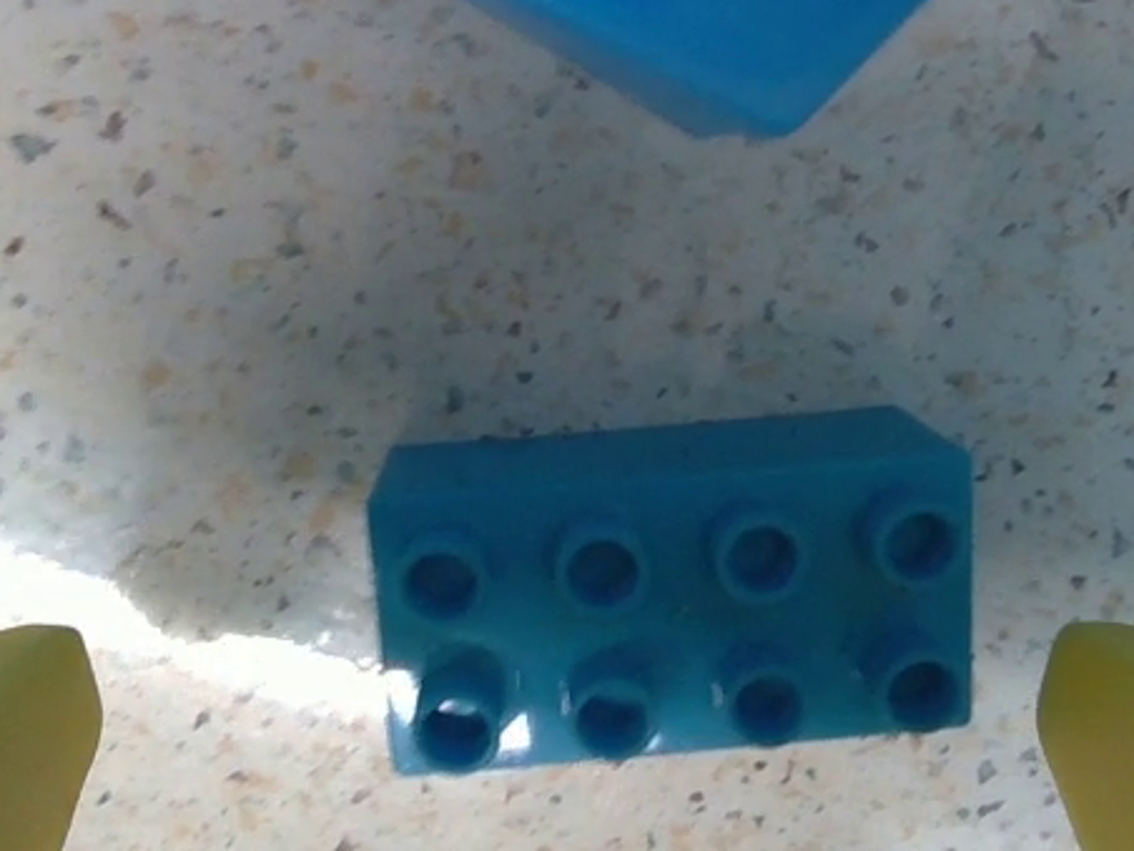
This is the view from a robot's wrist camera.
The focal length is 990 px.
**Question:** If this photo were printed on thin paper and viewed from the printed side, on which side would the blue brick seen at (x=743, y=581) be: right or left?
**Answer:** right

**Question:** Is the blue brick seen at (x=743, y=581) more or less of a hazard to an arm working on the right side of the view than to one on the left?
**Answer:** more

